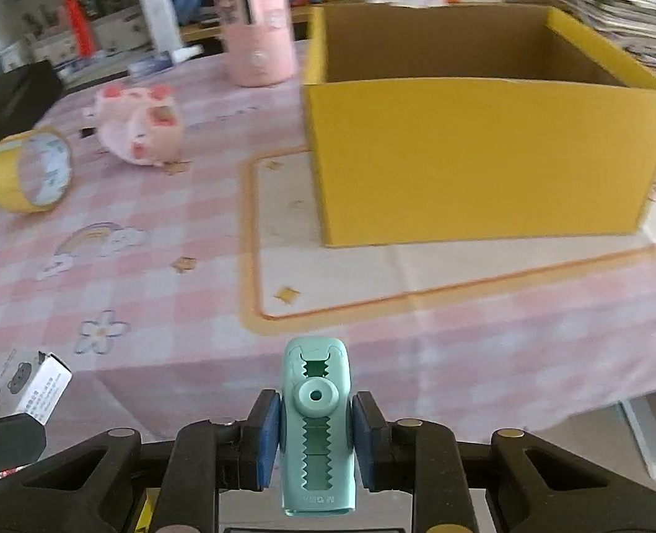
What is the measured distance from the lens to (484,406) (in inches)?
12.39

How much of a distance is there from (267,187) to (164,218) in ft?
0.293

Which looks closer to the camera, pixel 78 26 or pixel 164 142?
pixel 164 142

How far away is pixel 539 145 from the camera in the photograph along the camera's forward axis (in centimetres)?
25.4

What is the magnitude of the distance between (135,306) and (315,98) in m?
0.181

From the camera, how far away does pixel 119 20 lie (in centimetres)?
75.2

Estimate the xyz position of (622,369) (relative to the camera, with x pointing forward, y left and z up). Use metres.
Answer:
(0.329, -0.251, -0.084)

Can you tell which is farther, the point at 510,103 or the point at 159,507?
the point at 510,103

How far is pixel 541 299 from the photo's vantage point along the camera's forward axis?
0.270 metres

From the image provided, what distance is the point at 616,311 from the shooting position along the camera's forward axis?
0.270 m

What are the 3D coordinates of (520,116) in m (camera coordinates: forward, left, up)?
(0.241, -0.111, 0.087)

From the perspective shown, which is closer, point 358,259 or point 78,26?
point 358,259

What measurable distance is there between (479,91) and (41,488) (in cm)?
25.3

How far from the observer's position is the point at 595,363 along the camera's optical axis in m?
0.310

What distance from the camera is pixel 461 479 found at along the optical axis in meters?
0.070

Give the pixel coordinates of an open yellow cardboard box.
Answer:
(484,129)

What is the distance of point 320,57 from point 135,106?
0.656 ft

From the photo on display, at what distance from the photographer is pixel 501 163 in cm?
26.4
